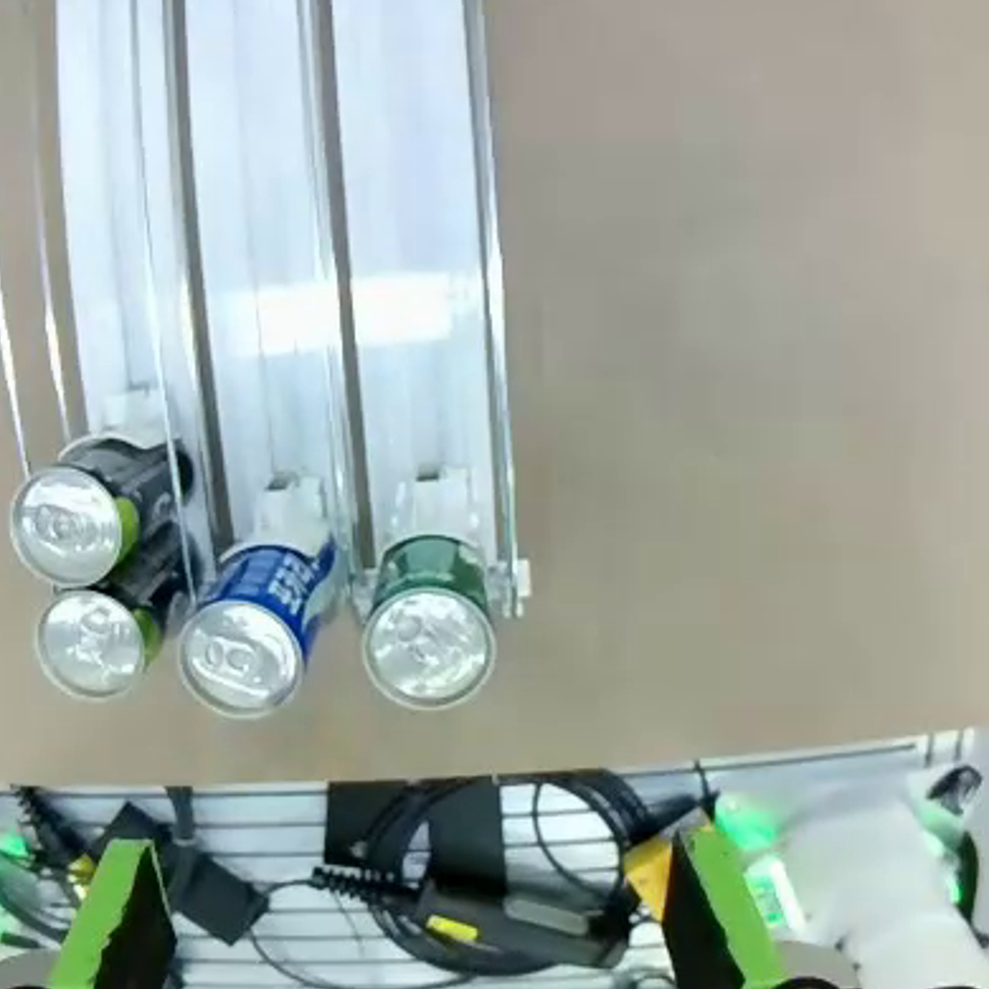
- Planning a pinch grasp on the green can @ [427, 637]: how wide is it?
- approximately 4.7 cm
